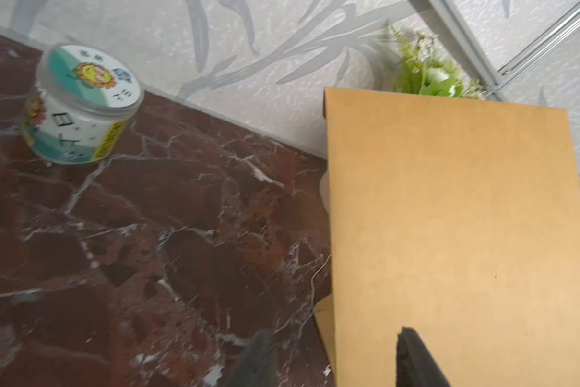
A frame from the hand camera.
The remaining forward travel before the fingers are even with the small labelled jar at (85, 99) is 22 centimeters.
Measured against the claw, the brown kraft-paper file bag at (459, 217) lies right.
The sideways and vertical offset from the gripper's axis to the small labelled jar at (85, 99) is 22 centimeters left and 0 centimeters up.
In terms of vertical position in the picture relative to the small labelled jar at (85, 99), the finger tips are further down.
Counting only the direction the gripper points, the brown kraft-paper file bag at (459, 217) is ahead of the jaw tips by 7 centimeters.
